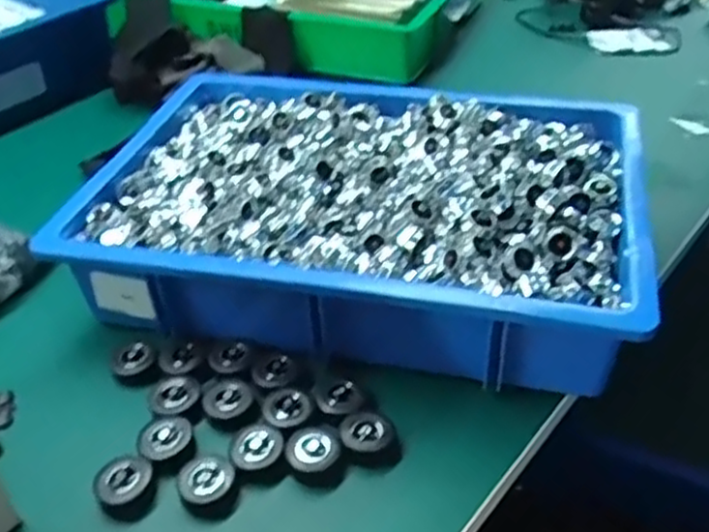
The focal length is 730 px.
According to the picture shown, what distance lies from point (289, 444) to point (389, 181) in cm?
22.4

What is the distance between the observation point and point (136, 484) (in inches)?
18.47

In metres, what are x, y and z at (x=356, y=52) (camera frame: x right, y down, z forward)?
(0.002, -0.267, 0.909)

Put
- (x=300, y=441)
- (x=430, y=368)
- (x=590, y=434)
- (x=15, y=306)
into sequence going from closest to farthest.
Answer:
1. (x=300, y=441)
2. (x=430, y=368)
3. (x=15, y=306)
4. (x=590, y=434)

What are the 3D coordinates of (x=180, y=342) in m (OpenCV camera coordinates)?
(-0.133, 0.059, 0.557)

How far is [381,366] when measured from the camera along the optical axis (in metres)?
0.537

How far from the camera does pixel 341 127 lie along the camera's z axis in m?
0.631

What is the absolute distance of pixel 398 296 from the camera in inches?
18.96

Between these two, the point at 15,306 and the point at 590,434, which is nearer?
the point at 15,306

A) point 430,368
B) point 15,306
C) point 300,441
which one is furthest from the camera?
point 15,306

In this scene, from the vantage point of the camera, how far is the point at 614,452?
68.8 cm

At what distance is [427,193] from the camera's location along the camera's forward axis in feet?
1.822

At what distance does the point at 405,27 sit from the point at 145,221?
1.467 feet

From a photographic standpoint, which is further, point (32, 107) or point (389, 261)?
point (32, 107)

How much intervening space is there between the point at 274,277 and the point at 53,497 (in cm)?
20.4

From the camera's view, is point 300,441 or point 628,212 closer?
point 300,441

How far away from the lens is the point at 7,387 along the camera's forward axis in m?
0.553

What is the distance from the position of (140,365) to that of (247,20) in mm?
530

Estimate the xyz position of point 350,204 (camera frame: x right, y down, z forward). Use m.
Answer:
(-0.003, -0.049, 0.575)

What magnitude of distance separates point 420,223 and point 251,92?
0.908ft

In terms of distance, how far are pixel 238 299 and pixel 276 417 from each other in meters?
0.088

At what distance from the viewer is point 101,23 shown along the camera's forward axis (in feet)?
2.994

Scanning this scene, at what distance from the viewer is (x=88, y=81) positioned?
0.939m
